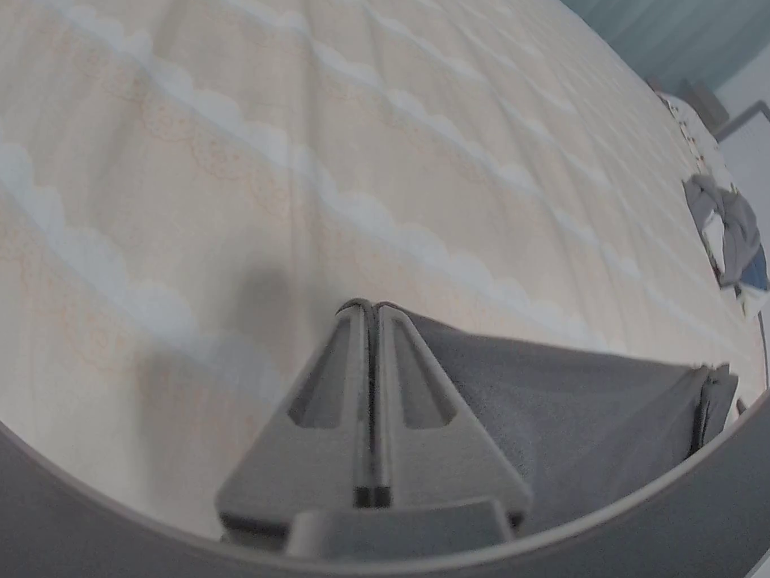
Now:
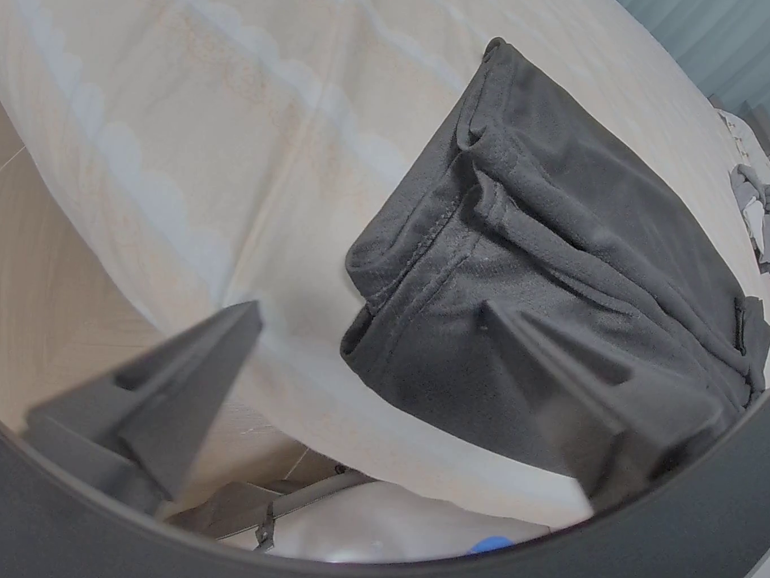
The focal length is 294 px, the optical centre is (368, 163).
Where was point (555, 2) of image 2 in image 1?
[479, 28]
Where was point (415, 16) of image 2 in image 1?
[173, 212]
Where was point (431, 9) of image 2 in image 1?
[218, 168]
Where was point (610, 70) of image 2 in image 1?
[554, 130]
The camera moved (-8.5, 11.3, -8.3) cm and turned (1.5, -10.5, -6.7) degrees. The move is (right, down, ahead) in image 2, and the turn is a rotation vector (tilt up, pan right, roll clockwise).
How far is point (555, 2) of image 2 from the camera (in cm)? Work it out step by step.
In image 1: (479, 28)
Lens distortion: too large to triangulate
Estimated depth ≈ 34.9 cm
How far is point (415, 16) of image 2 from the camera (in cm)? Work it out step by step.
In image 1: (173, 212)
Lens distortion: too large to triangulate
Estimated depth ≈ 18.6 cm
